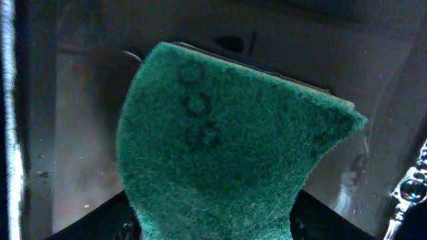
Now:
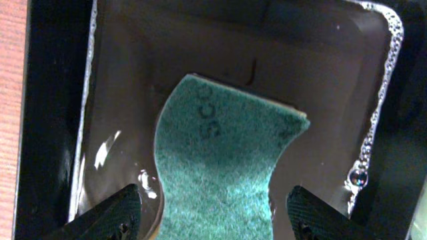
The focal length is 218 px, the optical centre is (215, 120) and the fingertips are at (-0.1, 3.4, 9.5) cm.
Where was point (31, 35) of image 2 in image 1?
out of view
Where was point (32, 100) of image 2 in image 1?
out of view
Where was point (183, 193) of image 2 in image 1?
[167, 225]
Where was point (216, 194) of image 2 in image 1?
[216, 230]
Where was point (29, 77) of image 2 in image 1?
out of view
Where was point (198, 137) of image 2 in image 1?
[184, 148]
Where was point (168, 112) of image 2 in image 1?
[133, 107]
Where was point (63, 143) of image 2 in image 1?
out of view
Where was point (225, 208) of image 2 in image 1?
out of view
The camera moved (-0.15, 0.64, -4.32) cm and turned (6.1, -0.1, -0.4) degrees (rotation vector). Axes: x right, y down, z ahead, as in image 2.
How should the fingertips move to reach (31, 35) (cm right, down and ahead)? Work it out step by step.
Same point in image 1: out of view, so can't triangulate
Depth ≈ 8.5 cm
Right of the camera ≈ -7.3 cm
Down from the camera ≈ -3.4 cm
From the fingertips = (right, down, depth) − fingertips = (-7.3, -3.4, 8.5) − (-0.1, 3.4, 9.5) = (-7.2, -6.8, -1.0) cm
Between the fingers? no
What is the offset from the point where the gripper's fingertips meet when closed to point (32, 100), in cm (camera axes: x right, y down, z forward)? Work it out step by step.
Same point in image 1: out of view, so can't triangulate
Depth ≈ 9.2 cm
Right of the camera = (x − centre x) × depth ÷ focal length = (32 − 215) × 9.2 ÷ 218 = -7.7 cm
Down from the camera = (y − centre y) × depth ÷ focal length = (100 − 120) × 9.2 ÷ 218 = -0.8 cm
From the fingertips = (right, down, depth) − fingertips = (-7.7, -0.8, 9.2) − (-0.1, 3.4, 9.5) = (-7.6, -4.2, -0.3) cm
Between the fingers? no
